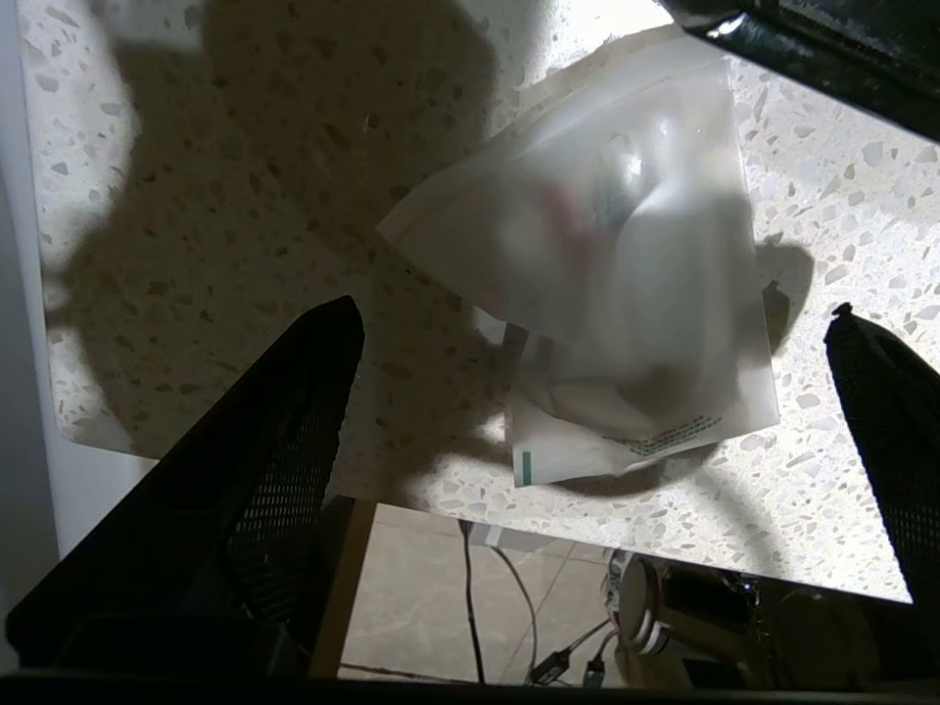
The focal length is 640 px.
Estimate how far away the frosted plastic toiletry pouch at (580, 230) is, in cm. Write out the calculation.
Actual size ≈ 8.3 cm
Edges: (534, 85), (655, 461)
Apparent size = √((655 − 534)² + (461 − 85)²) = 395 px
Depth = focal length × actual size ÷ apparent size = 640 × 8.3 ÷ 395 = 13.4 cm
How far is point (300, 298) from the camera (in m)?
0.14
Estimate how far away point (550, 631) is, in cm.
156.7
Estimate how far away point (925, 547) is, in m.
0.09
